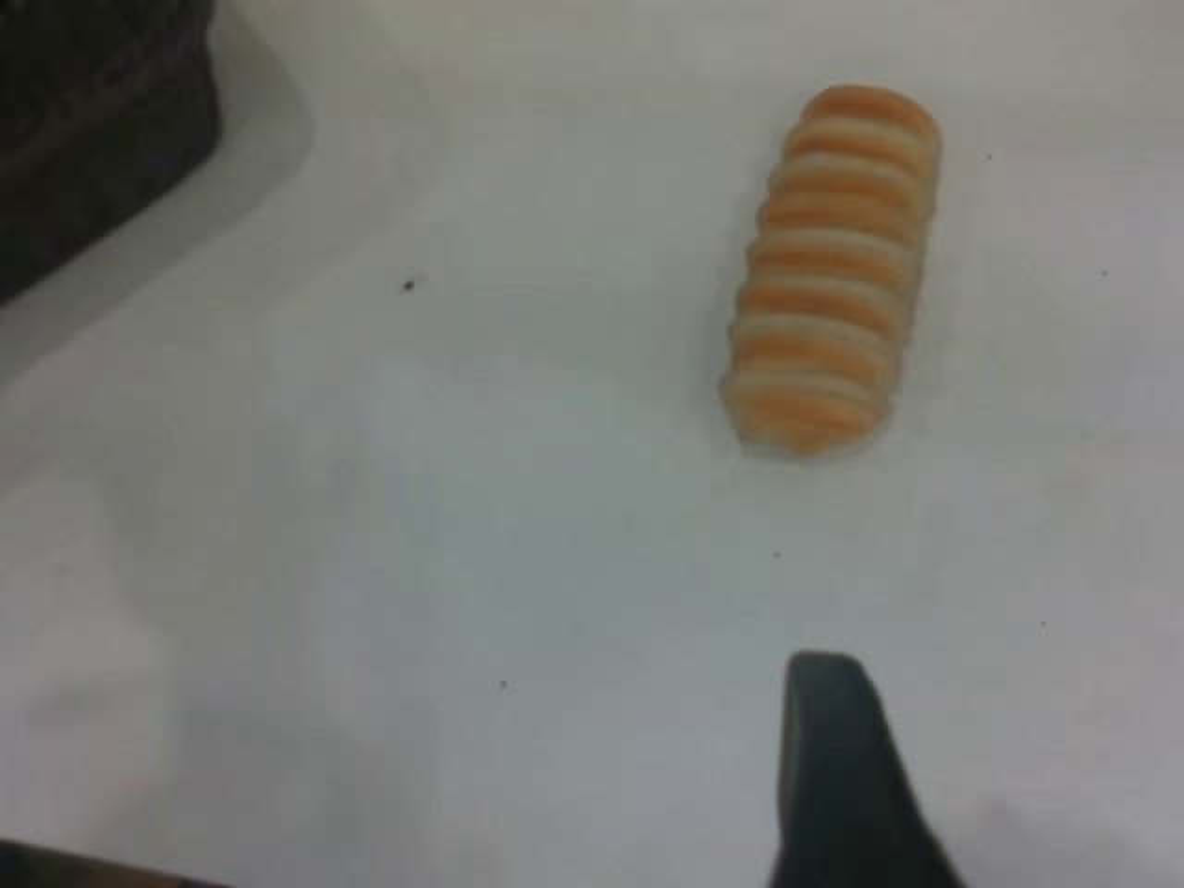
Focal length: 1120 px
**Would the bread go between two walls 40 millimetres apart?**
no

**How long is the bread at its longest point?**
Around 145 millimetres, longest side.

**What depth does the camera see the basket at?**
I'd say 444 millimetres.

